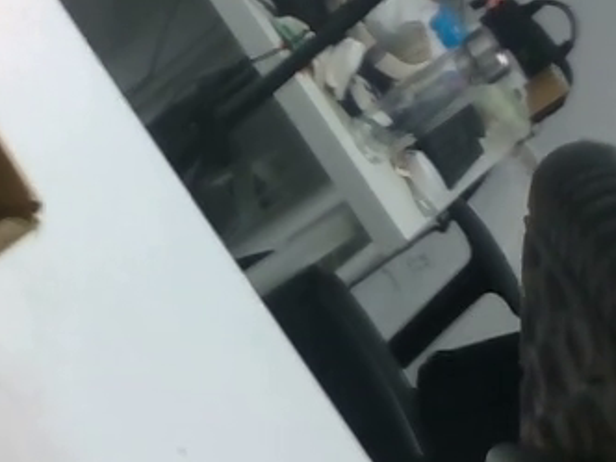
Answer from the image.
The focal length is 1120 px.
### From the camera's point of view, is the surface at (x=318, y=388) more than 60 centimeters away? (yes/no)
Yes

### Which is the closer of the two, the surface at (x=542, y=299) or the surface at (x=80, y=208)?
Looking at the surface at (x=542, y=299) and the surface at (x=80, y=208), the camera sits closer to the surface at (x=542, y=299).

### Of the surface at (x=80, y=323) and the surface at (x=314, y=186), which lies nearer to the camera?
Of the surface at (x=80, y=323) and the surface at (x=314, y=186), the shallower in depth is the surface at (x=80, y=323).

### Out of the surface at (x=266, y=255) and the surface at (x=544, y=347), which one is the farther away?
Of the pair the surface at (x=266, y=255) and the surface at (x=544, y=347), the one farther out is the surface at (x=266, y=255).

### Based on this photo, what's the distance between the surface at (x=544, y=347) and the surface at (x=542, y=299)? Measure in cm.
The surface at (x=544, y=347) and the surface at (x=542, y=299) sit about 0.5 centimeters from each other.

